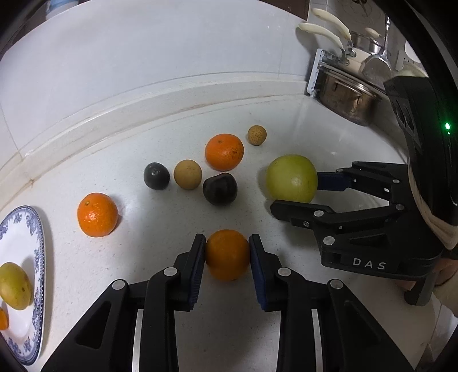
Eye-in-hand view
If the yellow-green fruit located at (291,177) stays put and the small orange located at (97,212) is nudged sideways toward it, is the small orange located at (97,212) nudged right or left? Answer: right
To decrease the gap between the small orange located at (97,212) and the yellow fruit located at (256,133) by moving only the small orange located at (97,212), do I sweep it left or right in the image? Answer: right
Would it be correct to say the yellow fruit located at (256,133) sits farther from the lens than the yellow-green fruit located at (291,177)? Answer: yes
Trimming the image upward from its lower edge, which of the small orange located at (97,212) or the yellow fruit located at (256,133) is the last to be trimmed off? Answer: the yellow fruit
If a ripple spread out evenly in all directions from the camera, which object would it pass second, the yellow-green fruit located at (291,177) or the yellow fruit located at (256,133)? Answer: the yellow fruit
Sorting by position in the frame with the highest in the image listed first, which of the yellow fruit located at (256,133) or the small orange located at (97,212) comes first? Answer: the yellow fruit
